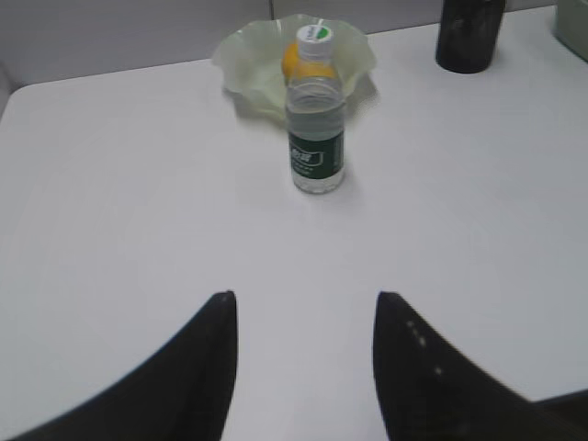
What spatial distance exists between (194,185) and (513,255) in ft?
1.089

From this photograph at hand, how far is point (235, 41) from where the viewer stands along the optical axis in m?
0.637

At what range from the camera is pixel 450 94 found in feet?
1.959

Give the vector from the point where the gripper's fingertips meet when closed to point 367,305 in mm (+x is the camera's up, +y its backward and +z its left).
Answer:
(-52, -270, -61)

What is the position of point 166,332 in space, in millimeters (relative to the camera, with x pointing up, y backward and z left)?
(-108, -384, 107)

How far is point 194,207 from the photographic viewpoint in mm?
483

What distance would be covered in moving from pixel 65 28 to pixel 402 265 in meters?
0.557

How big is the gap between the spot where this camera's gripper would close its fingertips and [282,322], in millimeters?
272

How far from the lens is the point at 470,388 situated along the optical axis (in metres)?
0.075

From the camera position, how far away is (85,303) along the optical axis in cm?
40.8

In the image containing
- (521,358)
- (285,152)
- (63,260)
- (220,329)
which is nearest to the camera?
(220,329)

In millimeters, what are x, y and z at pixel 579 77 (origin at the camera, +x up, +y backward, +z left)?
(169, -608, -380)

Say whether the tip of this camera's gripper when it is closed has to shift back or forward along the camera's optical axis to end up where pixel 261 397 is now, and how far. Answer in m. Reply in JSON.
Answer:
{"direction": "forward", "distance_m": 0.223}

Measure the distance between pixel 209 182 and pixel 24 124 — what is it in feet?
0.958

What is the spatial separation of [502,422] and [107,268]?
0.424 m

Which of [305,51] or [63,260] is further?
[63,260]

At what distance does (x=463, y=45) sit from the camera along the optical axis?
0.615 metres

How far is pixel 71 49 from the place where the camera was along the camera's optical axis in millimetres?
653

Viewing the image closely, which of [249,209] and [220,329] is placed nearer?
[220,329]

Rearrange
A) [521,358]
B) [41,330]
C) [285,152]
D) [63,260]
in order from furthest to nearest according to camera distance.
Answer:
[285,152] → [63,260] → [41,330] → [521,358]

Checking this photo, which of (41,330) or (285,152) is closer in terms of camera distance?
(41,330)

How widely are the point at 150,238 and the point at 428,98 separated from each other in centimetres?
38.9

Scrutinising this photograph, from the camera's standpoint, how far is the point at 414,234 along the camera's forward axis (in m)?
0.440

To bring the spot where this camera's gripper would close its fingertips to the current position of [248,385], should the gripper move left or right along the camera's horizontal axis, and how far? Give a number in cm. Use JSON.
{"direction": "left", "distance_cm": 3.8}

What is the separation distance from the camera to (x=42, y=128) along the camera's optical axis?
59.7cm

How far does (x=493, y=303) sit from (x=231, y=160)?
1.033 feet

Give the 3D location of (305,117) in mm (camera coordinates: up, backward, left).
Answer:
(79, -408, -10)
